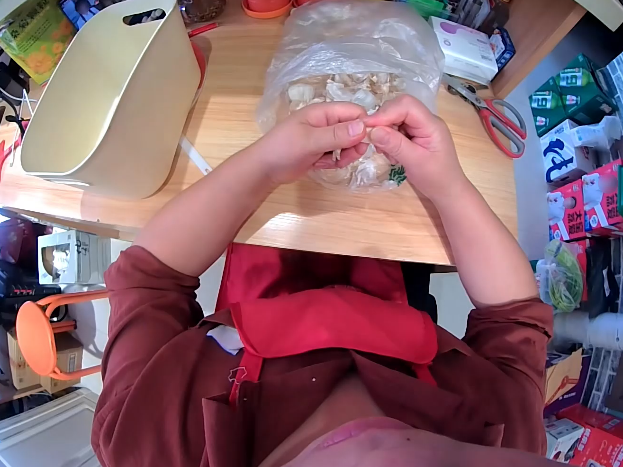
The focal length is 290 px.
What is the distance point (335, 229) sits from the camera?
34.5 centimetres

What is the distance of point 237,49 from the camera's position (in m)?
0.381

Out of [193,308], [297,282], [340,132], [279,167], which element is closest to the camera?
[340,132]

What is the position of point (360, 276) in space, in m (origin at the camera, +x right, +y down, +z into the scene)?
(0.107, 0.093, 0.625)

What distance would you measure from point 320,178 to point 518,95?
5.425ft

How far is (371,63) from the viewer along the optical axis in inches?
9.57

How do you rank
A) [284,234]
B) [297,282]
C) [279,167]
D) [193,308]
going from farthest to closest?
[297,282] > [284,234] > [193,308] > [279,167]

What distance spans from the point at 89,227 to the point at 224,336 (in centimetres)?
107.4

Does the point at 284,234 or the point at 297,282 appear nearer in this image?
the point at 284,234

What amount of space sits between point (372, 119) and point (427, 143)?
0.053 metres

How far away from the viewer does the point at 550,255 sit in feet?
2.932

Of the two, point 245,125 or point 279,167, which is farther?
point 245,125

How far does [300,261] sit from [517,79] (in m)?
0.553

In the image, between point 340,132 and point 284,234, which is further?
point 284,234

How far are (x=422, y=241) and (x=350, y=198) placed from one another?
10.6 centimetres

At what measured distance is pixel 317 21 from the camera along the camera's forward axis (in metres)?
0.310

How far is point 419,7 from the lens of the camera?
33.0 cm

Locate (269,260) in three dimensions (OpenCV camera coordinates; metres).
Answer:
(-0.083, 0.055, 0.577)

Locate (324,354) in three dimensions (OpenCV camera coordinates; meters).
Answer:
(0.012, 0.108, 0.243)

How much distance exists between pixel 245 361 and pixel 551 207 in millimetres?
1519

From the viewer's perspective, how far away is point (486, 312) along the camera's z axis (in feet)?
0.962

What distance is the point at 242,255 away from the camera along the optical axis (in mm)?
580

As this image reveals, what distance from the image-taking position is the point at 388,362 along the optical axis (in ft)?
0.736
